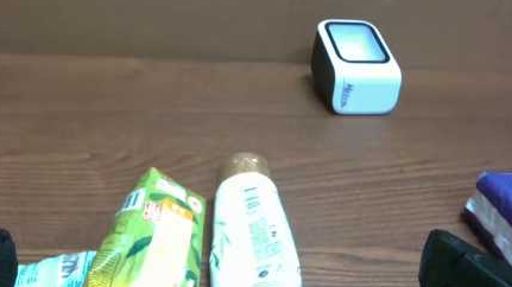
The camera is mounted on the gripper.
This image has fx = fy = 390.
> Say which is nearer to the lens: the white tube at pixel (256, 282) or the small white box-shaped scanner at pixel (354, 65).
Looks like the white tube.
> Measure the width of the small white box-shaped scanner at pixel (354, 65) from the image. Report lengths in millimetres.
110mm, roughly.
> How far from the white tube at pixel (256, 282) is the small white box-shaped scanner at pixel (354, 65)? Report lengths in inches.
It's about 13.0in.
